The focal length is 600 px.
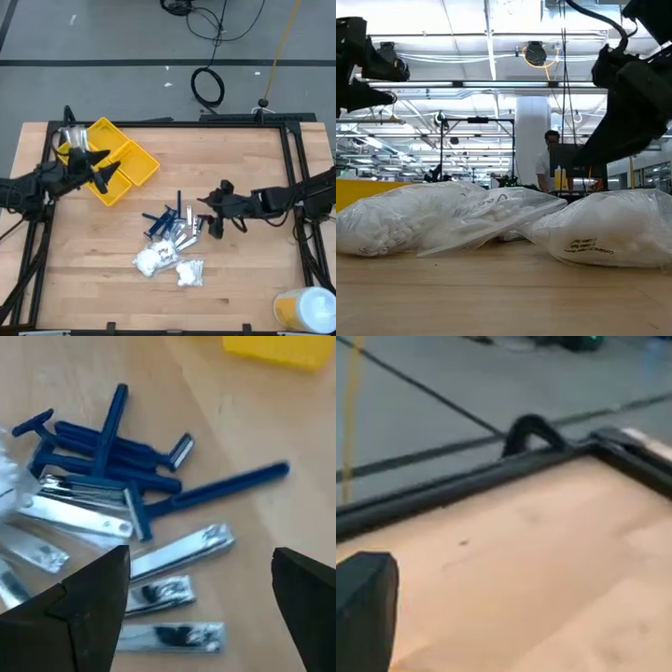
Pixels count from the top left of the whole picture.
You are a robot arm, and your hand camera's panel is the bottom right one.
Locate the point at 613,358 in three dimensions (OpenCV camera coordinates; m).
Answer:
(0.926, -1.226, 4.998)

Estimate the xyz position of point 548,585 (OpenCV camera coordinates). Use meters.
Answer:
(0.036, 0.065, 0.490)

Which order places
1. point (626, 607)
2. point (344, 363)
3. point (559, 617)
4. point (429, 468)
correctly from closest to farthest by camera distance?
point (559, 617), point (626, 607), point (429, 468), point (344, 363)

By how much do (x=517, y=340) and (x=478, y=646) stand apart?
14.594 feet

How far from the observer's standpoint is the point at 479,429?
9.678 ft

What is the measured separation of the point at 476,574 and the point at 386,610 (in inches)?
14.85

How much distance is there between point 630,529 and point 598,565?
0.315ft

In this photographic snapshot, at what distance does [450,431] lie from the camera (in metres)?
2.83

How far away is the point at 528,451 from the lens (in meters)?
0.68

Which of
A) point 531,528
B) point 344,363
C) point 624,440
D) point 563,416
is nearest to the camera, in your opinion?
point 531,528

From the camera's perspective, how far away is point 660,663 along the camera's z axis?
1.464 feet

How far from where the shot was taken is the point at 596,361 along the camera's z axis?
188.00 inches

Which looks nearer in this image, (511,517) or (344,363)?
(511,517)

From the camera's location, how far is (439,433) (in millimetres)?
2777

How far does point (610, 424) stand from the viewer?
11.778ft

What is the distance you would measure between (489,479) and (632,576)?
6.53 inches

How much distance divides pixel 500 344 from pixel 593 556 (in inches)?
160.56

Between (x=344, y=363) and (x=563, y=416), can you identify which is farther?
(x=563, y=416)

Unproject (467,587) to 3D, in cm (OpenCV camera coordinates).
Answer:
(-2.8, 6.1, 45.5)

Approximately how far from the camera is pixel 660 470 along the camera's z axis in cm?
74.9

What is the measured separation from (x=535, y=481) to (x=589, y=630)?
22.7 centimetres

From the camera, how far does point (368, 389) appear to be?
299.3cm

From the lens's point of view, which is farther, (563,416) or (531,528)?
(563,416)
